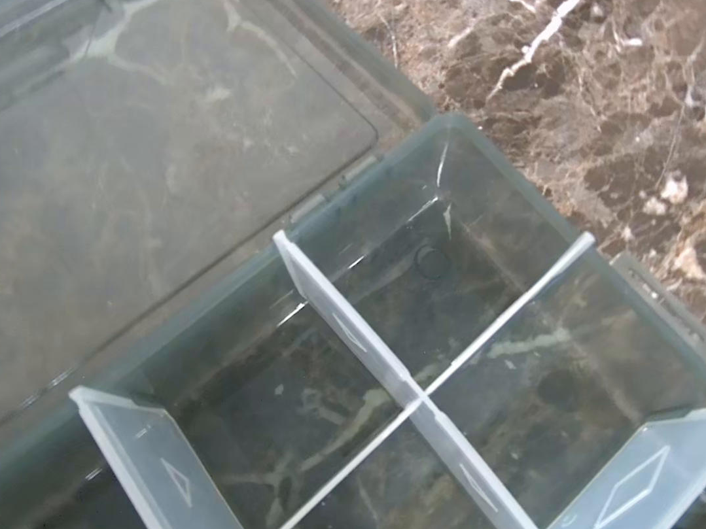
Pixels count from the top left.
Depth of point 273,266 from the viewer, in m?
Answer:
0.156m.
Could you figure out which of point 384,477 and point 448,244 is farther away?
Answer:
Point 448,244.
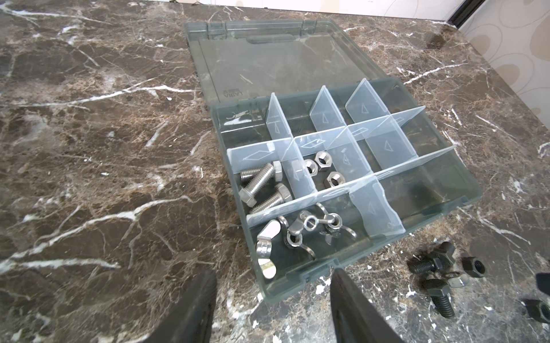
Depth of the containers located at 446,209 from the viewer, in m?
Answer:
0.221m.
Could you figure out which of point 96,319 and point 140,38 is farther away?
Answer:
Point 140,38.
